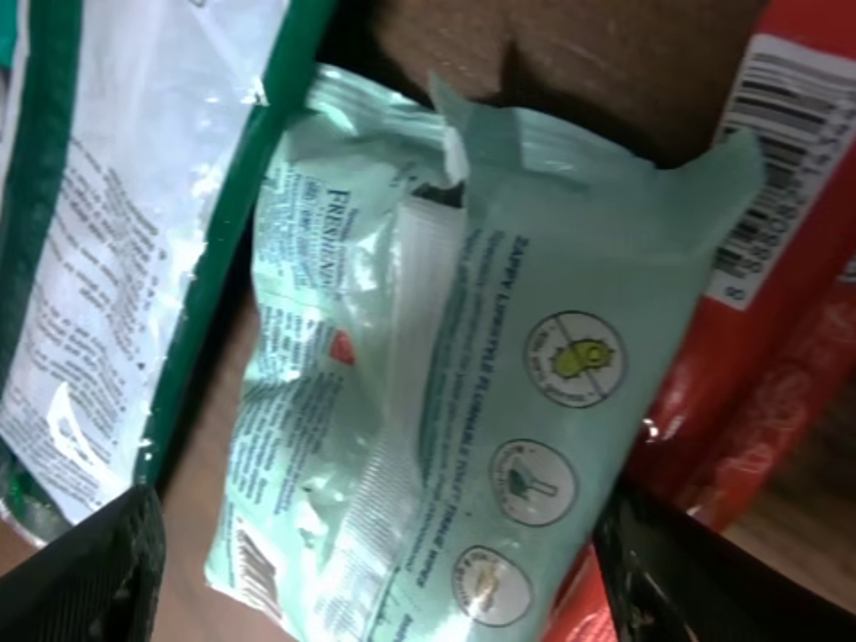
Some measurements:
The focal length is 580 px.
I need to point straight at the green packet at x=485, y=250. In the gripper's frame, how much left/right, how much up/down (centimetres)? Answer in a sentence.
Aligning the claw with the green packet at x=485, y=250 in the gripper's own frame takes 1.7 cm to the right and 4.6 cm up.
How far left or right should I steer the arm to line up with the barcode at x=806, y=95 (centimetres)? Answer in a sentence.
Seen from the wrist camera, the barcode at x=806, y=95 is offset from the fingertips by 5.7 cm to the right.
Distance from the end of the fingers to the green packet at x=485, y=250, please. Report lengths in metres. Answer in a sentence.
The separation between the fingertips and the green packet at x=485, y=250 measures 0.049 m.
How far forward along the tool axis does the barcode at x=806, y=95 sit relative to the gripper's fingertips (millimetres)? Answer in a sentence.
In the gripper's forward direction, the gap from the tips to the barcode at x=806, y=95 measures 8 mm.
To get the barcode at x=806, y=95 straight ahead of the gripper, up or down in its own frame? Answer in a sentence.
In the gripper's frame, the vertical direction toward the barcode at x=806, y=95 is up.
